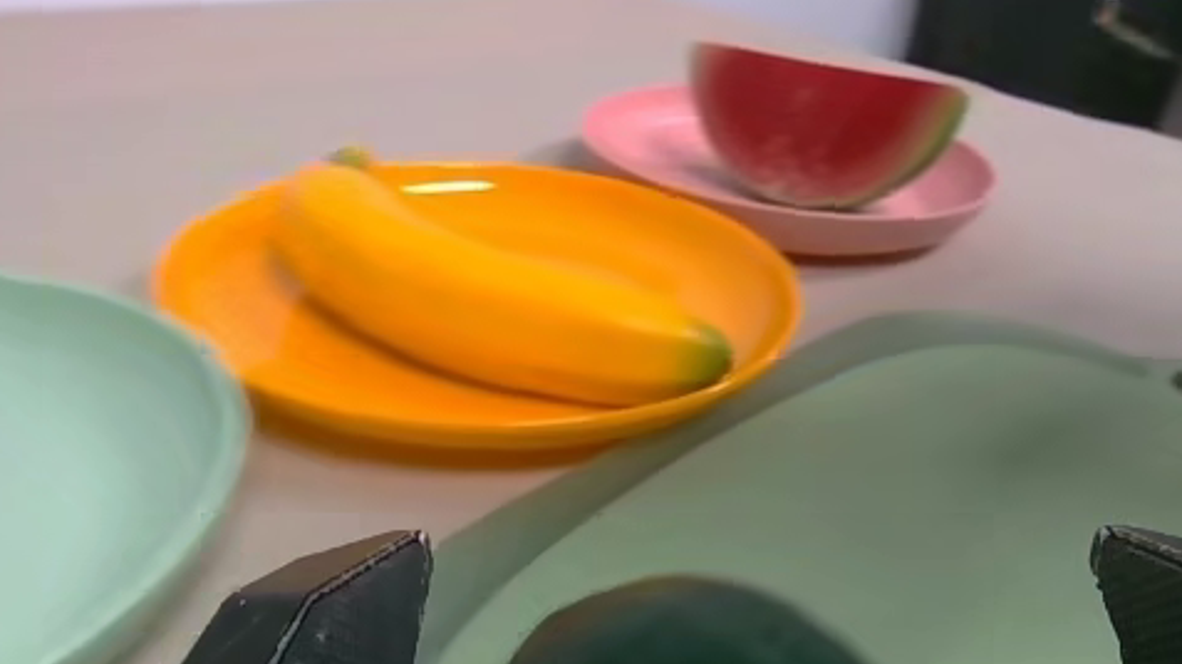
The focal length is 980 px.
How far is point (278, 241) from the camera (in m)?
0.30
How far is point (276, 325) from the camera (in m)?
0.28
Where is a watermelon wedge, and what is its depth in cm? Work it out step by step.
Pixel: (811, 137)
Opposite edges: (699, 115), (938, 156)
Span in pixels = √((938 − 699)² + (156 − 115)²) = 242 px
Physical span ≈ 10.0 cm
Depth = focal length × physical span / span in pixels = 980 × 10.0 / 242 = 40.5 cm
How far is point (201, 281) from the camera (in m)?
0.28
